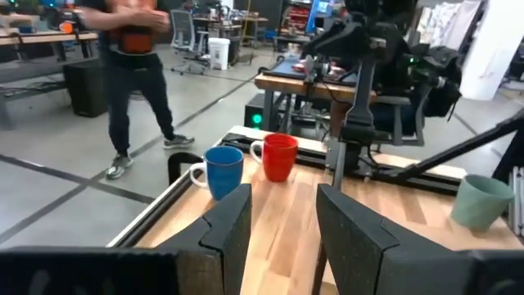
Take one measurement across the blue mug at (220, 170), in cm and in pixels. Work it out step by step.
Physical span ≈ 12.1 cm
Edges: (203, 187), (241, 151)
Apparent span = √((241 - 203)² + (187 - 151)²) = 52 px
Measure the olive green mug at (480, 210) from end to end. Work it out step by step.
Physical span ≈ 11.8 cm
Edges: (474, 229), (491, 179)
Apparent span = √((491 - 474)² + (229 - 179)²) = 53 px
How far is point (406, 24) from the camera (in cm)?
49.1
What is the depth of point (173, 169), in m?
0.691
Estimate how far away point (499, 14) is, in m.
3.953
